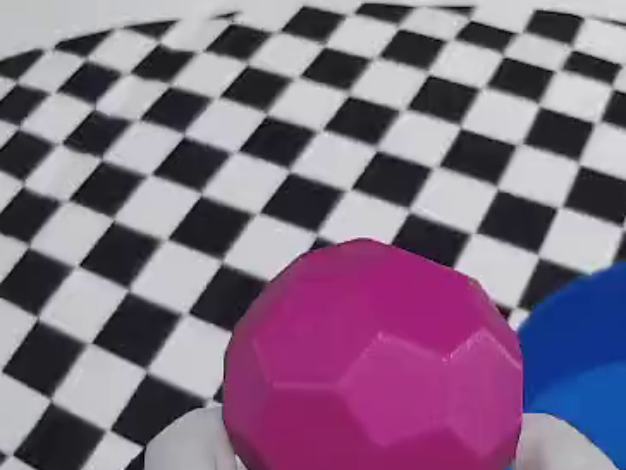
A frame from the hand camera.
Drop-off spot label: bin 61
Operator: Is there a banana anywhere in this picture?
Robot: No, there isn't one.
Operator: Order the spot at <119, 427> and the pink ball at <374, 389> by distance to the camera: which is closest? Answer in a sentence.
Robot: Depth-wise, of the spot at <119, 427> and the pink ball at <374, 389>, the nearer is the pink ball at <374, 389>.
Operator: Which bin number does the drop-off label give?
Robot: The drop-off label gives bin 61.
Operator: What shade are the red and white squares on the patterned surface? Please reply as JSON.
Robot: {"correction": "the squares are not red and white", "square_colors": ["black", "white"]}
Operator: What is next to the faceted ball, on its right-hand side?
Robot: A blue rounded object, only partly in view, is to the right of the ball.
